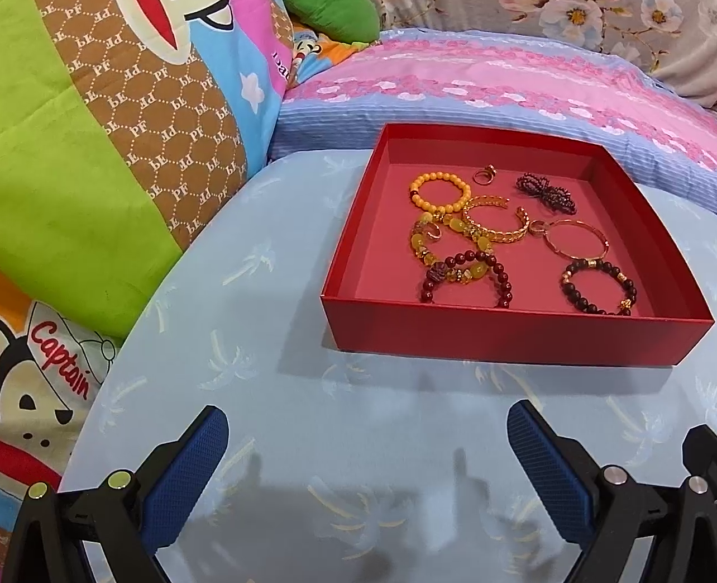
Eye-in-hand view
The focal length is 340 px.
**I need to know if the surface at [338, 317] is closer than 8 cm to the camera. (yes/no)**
No.

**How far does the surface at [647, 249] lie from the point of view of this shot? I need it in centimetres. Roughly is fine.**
Around 20 cm.

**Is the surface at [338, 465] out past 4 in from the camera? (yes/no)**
Yes.

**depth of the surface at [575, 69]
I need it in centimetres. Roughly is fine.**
Around 61 cm.

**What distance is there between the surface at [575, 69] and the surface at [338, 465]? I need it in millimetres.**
Around 973 mm.

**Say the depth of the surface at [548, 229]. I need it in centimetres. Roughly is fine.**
Around 26 cm.

